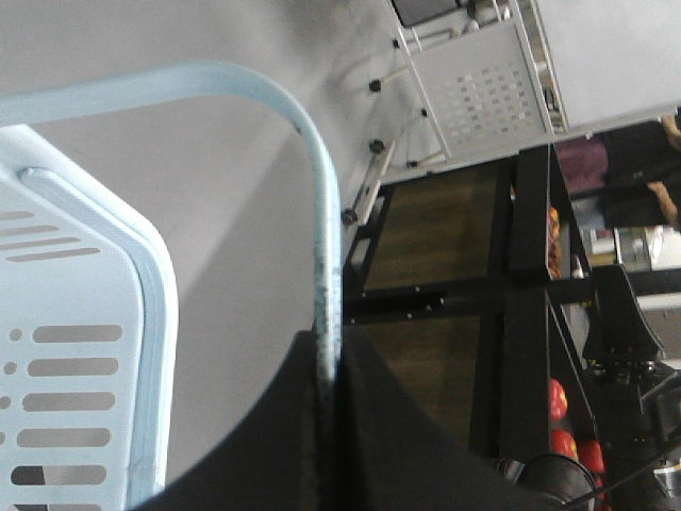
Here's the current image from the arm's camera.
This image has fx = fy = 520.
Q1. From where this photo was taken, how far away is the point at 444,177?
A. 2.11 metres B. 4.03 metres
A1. A. 2.11 metres

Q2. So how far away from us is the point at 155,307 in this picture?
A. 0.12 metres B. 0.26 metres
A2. B. 0.26 metres

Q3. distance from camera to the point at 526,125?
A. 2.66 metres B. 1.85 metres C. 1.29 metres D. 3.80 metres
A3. B. 1.85 metres

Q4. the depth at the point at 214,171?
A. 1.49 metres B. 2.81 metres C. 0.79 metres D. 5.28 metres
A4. A. 1.49 metres

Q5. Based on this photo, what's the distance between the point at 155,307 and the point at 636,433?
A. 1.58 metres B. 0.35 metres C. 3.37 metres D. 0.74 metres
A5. B. 0.35 metres

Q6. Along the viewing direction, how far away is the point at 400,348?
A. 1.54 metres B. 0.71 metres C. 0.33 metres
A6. A. 1.54 metres

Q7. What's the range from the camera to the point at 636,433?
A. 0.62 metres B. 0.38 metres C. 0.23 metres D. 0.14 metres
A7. B. 0.38 metres

